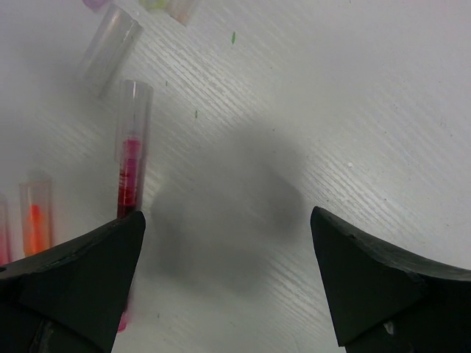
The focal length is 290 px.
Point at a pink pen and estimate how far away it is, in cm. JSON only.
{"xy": [136, 93], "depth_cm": 15.1}
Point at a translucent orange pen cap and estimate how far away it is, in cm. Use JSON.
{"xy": [34, 193], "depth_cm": 15.8}
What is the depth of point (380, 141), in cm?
15.5
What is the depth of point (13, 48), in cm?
14.7
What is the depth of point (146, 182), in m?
0.16
